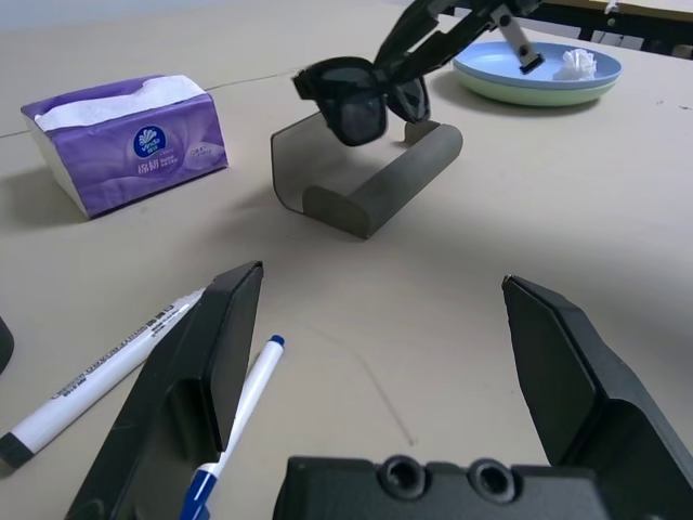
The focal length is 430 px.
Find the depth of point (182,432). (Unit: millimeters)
Around 81 mm.
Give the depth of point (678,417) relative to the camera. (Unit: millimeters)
Around 195 mm.
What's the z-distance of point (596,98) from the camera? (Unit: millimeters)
Around 463 mm.
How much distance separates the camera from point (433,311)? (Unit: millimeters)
Around 247 mm.
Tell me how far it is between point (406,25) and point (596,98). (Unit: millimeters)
Around 316 mm.
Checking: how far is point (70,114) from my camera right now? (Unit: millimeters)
Around 300 mm.
